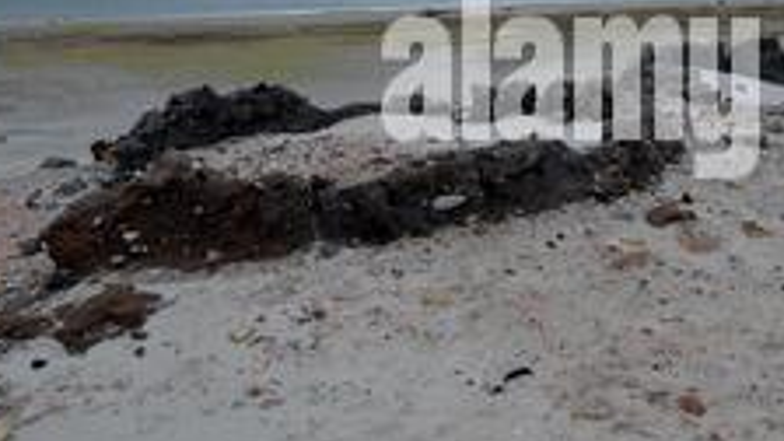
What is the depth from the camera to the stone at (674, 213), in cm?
1042.2
